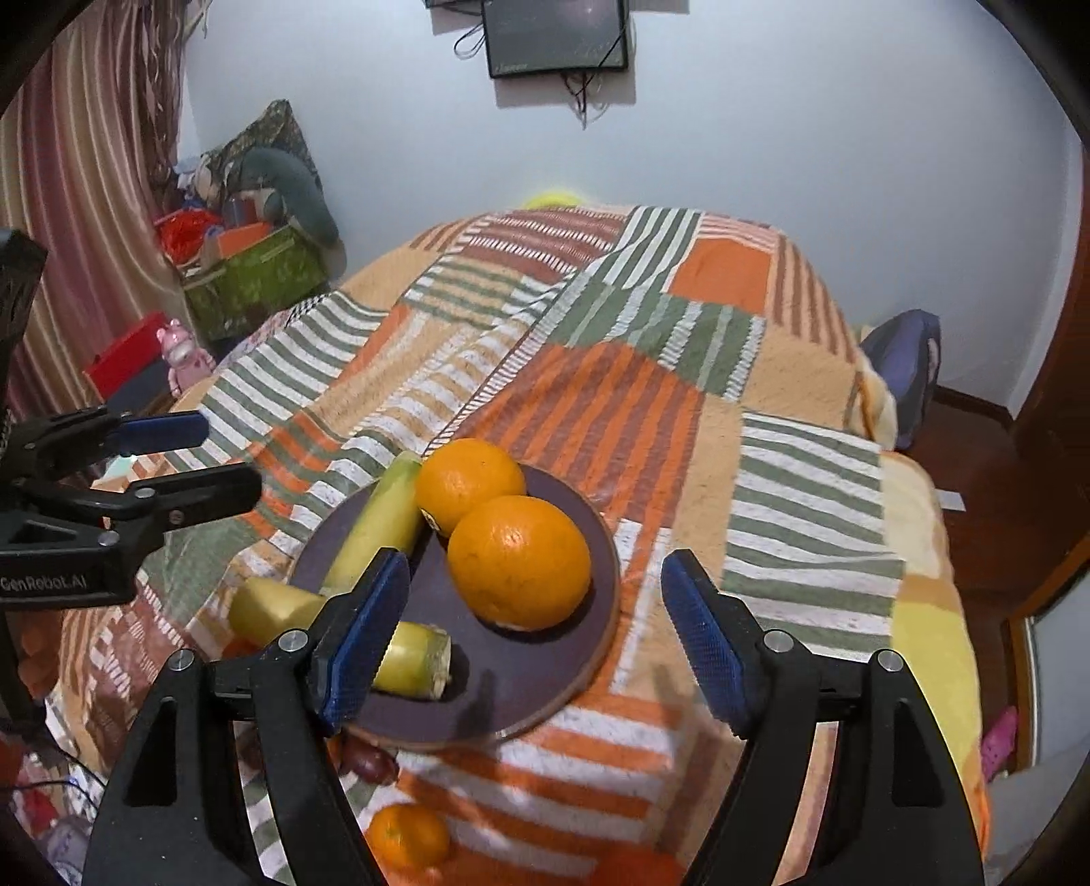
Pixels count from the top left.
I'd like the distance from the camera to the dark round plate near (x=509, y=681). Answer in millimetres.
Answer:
Maybe 175 mm.
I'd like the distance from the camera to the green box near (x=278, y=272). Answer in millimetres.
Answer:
Maybe 1229 mm.
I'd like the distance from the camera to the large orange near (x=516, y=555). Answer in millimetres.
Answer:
Maybe 169 mm.
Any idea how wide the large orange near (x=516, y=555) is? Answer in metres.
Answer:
It measures about 0.060 m.
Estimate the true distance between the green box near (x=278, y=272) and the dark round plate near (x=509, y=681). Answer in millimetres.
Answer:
About 1589 mm.
